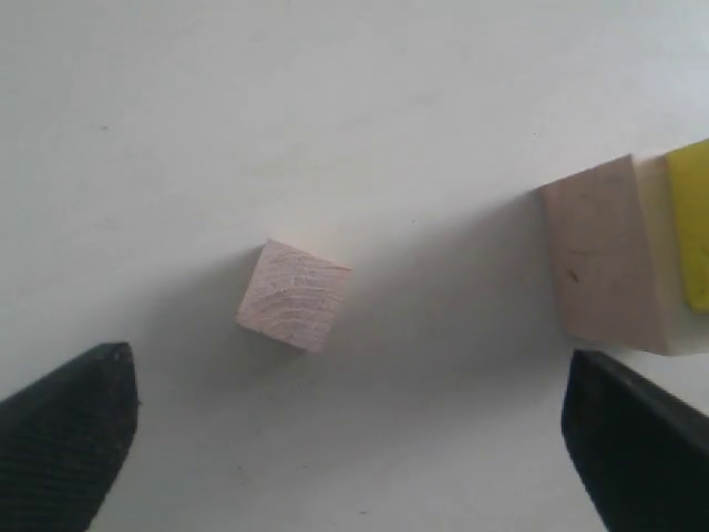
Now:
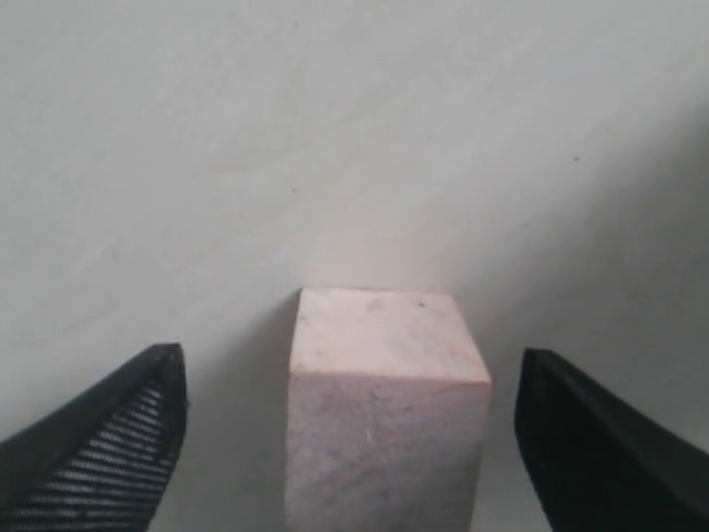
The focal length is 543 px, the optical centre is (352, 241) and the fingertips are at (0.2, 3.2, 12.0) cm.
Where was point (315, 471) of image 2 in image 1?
[261, 292]
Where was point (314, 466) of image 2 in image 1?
[261, 289]
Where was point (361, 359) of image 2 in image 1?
[298, 248]
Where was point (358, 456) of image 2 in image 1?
[284, 289]
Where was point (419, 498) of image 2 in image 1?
[305, 321]
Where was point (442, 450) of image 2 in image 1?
[322, 298]
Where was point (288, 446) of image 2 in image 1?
[253, 276]
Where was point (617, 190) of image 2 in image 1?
[429, 241]
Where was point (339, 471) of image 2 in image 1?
[272, 295]
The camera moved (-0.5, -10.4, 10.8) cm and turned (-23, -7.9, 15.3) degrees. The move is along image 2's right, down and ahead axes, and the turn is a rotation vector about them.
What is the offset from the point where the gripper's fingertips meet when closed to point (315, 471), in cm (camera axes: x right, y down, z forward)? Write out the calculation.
Same point in image 1: (261, 292)
Lens distortion: small
With the camera's turn undone = (261, 292) rotated by (23, 7.9, -15.3) degrees = (322, 85)
Parallax in y = 85 - 471 = -386 px
Pixels from centre = 85 - 241 = -156 px
Depth = (focal length × move down - pixels from centre × move ahead) / parallax = (543 × (-10.4) - (-156) × 10.8) / (-386) = (-5647.2 - (-1684.8)) / (-386) = -3962.4 / (-386) = 10.3 cm
Right of the camera = (x - centre x) × depth / focal length = (315 - 352) × 10.3 / 543 = -0.7 cm
Down from the camera = (y - centre y) × depth / focal length = (471 - 241) × 10.3 / 543 = 4.4 cm
From the fingertips = (right, down, depth) - fingertips = (-0.7, 4.4, 10.3) - (0.2, 3.2, 12.0) = (-0.9, 1.2, -1.7) cm
Between the fingers? yes
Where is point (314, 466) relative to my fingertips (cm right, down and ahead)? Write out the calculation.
Same point in image 1: (261, 289)
Lens distortion: small
With the camera's turn undone = (261, 289) rotated by (23, 7.9, -15.3) degrees = (321, 82)
Parallax in y = 82 - 466 = -384 px
Pixels from centre = 82 - 241 = -159 px
Depth = (focal length × move down - pixels from centre × move ahead) / parallax = (543 × (-10.4) - (-159) × 10.8) / (-384) = (-5647.2 - (-1717.2)) / (-384) = -3930 / (-384) = 10.2 cm
Right of the camera = (x - centre x) × depth / focal length = (314 - 352) × 10.2 / 543 = -0.7 cm
Down from the camera = (y - centre y) × depth / focal length = (466 - 241) × 10.2 / 543 = 4.2 cm
From the fingertips = (right, down, depth) - fingertips = (-0.7, 4.2, 10.2) - (0.2, 3.2, 12.0) = (-0.9, 1.0, -1.8) cm
Between the fingers? yes
